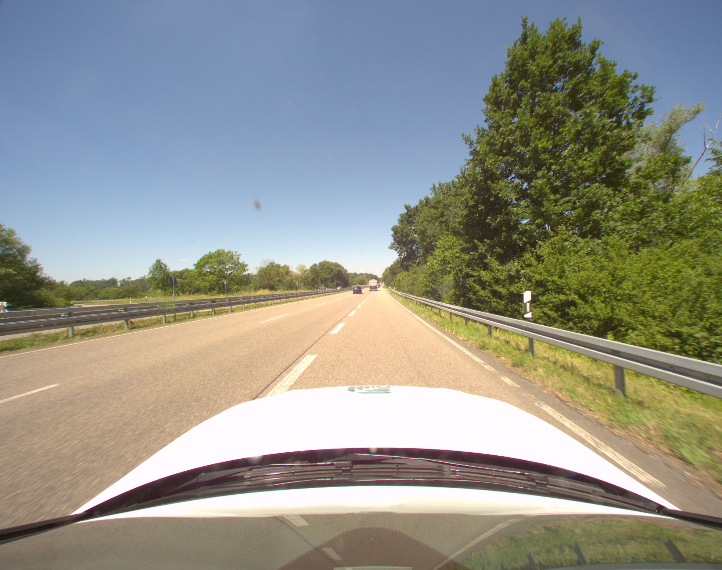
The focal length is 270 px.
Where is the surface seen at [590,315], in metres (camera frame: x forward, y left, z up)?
(6.57, -5.47, -0.77)

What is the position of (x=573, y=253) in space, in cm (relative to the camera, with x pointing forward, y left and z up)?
(829, -637, 91)

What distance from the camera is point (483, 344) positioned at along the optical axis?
21.1 ft

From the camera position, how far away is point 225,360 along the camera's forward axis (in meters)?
5.95

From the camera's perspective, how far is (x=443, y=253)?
18.8 metres

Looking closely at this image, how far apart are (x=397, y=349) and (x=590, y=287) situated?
213 inches

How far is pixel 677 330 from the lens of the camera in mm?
5131

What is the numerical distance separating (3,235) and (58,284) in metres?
17.1

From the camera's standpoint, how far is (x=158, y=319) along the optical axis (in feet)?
44.7

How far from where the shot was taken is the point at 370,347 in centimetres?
697

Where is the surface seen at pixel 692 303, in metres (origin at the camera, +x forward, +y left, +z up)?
(5.27, -6.36, -0.39)

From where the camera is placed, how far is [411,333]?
897cm

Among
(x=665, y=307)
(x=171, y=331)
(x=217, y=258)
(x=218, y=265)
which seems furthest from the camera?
(x=218, y=265)

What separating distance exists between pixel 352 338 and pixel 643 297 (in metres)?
7.02

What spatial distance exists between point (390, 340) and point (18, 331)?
10.5 metres

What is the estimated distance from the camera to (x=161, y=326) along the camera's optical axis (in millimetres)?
11994

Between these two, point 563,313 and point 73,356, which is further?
point 563,313

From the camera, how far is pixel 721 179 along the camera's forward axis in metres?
8.74

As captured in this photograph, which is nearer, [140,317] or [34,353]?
[34,353]

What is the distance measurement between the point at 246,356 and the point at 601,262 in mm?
9641

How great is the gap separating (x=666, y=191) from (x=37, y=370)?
1677 cm

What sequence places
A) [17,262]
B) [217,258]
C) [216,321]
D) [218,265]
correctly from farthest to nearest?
[218,265], [217,258], [17,262], [216,321]

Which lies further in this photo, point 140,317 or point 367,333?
point 140,317
